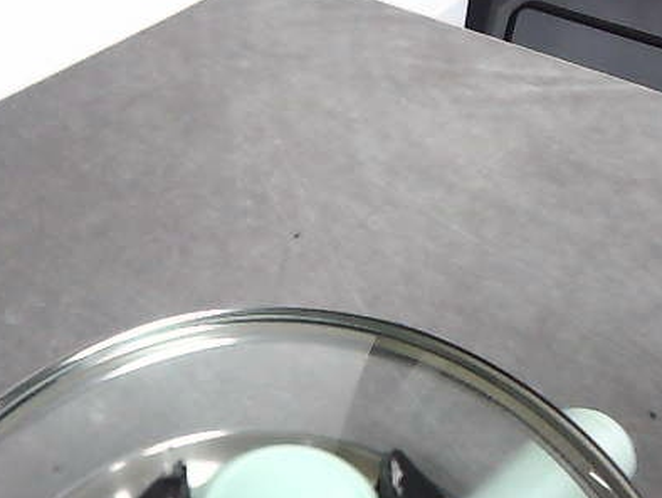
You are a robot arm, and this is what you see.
Q: Which is the far one, the surface at (629, 268) or the surface at (2, 345)?
A: The surface at (629, 268)
Q: Find the distance between the surface at (588, 347) and the surface at (629, 268).
A: 0.088 meters
Q: Which is more close to camera, the surface at (590, 355) or the surface at (449, 239)?
A: The surface at (590, 355)
